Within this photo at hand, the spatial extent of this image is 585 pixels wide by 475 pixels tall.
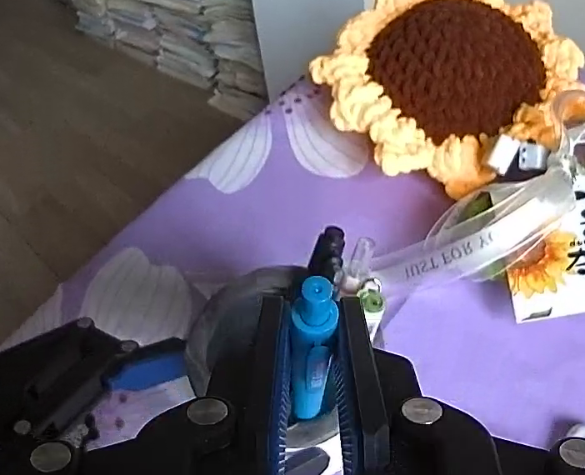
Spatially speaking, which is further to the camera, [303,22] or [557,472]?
[303,22]

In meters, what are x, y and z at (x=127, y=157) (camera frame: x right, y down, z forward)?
(-0.391, -0.184, 1.166)

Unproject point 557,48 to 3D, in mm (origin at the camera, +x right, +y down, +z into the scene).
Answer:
(200, -137, 329)

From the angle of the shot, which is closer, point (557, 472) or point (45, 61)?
point (557, 472)

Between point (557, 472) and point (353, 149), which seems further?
point (353, 149)

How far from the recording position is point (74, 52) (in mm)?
1506

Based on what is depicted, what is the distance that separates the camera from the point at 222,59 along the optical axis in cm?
111.5

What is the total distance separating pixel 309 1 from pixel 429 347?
629 millimetres

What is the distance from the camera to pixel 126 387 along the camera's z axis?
20.8 centimetres

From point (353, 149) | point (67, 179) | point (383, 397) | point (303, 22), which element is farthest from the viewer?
point (67, 179)

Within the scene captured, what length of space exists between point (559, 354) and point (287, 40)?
0.721 m

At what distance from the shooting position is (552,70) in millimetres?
330

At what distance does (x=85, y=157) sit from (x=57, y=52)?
607mm

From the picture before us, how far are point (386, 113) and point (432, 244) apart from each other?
0.100 metres

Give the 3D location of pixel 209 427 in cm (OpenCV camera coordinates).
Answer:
(-1.4, 3.1, 8.0)

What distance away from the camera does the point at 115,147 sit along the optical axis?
3.913 ft

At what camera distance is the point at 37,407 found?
0.592ft

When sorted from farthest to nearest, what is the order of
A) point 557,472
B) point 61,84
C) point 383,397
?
point 61,84, point 383,397, point 557,472

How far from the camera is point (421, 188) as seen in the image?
0.344 m

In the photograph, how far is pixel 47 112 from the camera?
4.324 feet

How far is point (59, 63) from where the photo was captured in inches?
57.94

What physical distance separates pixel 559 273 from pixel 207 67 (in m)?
1.109

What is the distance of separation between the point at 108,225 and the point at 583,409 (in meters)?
0.983
